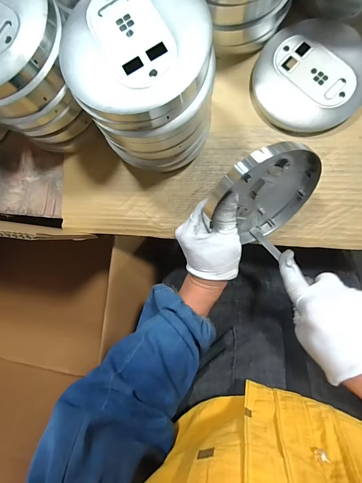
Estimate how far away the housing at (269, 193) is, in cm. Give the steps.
Opposite edges: (240, 239), (320, 159)
Real size ≈ 13.3 cm
Size in pixels = √((320 - 240)² + (239 - 159)²) = 113 px
Focal length ≈ 270 px
Depth = focal length × real size / size in pixels = 270 × 13.3 / 113 = 31.8 cm
